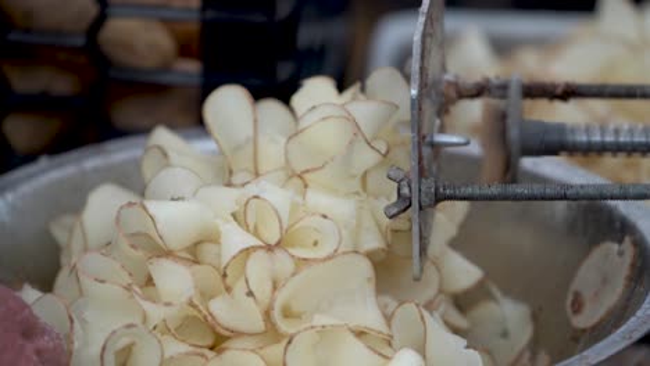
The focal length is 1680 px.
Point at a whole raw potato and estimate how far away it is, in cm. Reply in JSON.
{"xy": [138, 43], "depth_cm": 157.8}
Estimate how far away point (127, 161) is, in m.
1.431
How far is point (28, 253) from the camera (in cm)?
137.1
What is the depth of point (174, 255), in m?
1.224
